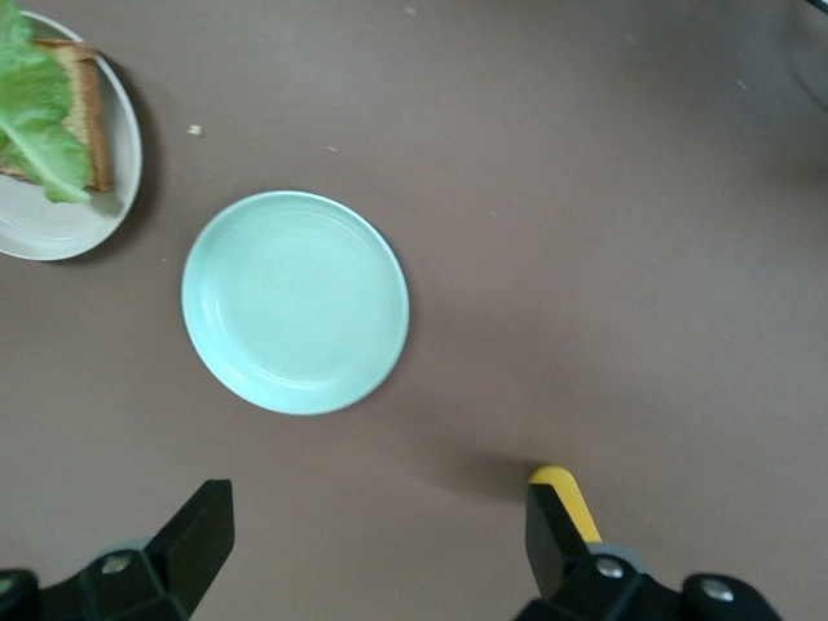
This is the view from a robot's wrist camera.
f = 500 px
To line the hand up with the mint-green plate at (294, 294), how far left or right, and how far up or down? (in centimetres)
left 9.7, then up 4.2
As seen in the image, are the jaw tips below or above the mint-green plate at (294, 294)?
below
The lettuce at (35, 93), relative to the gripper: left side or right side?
left
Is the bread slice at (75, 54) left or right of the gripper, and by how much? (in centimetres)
left 25.3
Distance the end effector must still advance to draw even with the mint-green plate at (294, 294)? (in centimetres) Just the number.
29.7
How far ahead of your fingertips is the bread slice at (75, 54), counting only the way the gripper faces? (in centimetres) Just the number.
25.5
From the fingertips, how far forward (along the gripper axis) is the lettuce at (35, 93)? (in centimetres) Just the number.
24.4
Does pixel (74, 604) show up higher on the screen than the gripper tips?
no
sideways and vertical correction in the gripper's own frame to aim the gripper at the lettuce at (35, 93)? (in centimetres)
left 27.9, then up 20.1
